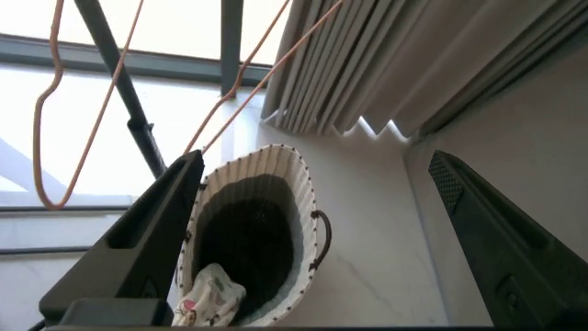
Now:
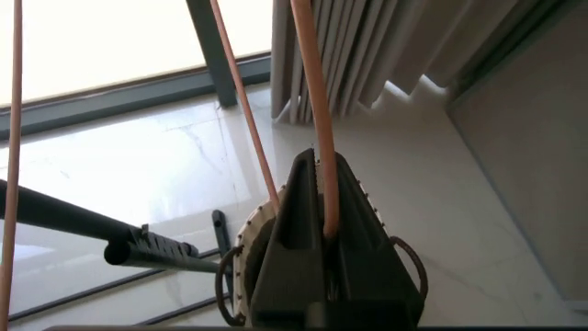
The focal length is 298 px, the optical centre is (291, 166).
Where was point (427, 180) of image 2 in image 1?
[372, 206]
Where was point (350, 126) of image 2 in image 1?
[322, 144]
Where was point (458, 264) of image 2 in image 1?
[379, 281]
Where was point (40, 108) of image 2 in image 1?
[72, 49]
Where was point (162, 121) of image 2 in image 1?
[168, 92]
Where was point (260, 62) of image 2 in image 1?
[264, 71]
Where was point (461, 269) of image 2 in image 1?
[380, 286]
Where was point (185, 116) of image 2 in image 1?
[189, 93]
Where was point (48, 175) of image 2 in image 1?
[58, 104]
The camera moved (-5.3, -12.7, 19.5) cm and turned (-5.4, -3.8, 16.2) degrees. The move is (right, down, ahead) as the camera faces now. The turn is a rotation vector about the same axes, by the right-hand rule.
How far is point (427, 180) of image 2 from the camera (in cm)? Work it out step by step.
Match in image 1: (372, 206)
Lens distortion: small
Corrected for the turn = (372, 206) rotated by (5.4, 3.8, -16.2) degrees = (397, 151)
Parallax in x = 397 - 427 = -30 px
Pixels from centre = 397 - 291 = 106 px
Depth = (focal length * move right - pixels from centre * move ahead) / parallax = (298 * (-5.3) - 106 * 19.5) / (-30) = (-1579.4 - 2067) / (-30) = -3646.4 / (-30) = 121.5 cm
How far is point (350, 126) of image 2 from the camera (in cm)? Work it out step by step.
Match in image 1: (322, 144)
Lens distortion: small
Corrected for the turn = (322, 144) rotated by (5.4, 3.8, -16.2) degrees = (331, 105)
Parallax in y = 105 - 126 = -21 px
Pixels from centre = 105 - 166 = -61 px
Depth = (focal length * move down - pixels from centre * move ahead) / parallax = (298 * (-12.7) - (-61) * 19.5) / (-21) = (-3784.6 - (-1189.5)) / (-21) = -2595.1 / (-21) = 123.6 cm
